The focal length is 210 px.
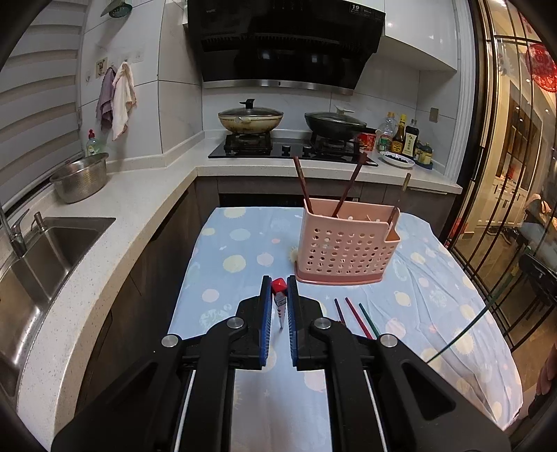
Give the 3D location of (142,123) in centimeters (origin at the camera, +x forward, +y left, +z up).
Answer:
(63.7, 52.8, 39.7)

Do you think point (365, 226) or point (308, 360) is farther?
point (365, 226)

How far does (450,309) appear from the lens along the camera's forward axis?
320mm

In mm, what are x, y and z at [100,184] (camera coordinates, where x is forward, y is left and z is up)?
(576, 657, 151)

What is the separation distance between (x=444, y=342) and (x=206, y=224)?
604 millimetres

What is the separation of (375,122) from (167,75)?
1.25 metres

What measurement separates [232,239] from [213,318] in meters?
0.21

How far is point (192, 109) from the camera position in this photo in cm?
96.6

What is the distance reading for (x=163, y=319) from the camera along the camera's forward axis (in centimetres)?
50.5

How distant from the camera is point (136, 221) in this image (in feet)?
1.39

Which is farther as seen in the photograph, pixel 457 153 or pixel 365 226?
pixel 457 153

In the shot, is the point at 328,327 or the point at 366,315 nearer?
the point at 328,327

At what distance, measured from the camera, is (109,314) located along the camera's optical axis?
0.26 m

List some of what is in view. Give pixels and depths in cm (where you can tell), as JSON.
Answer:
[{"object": "table", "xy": [243, 243], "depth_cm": 47.7}, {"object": "pink perforated plastic basket", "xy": [342, 250], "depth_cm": 34.7}, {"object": "steel sink", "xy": [52, 250]}]

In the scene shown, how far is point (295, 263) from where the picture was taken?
43.2 cm

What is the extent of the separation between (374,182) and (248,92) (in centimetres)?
88.8

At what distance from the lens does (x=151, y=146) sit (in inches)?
27.36

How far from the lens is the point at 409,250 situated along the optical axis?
0.49 meters
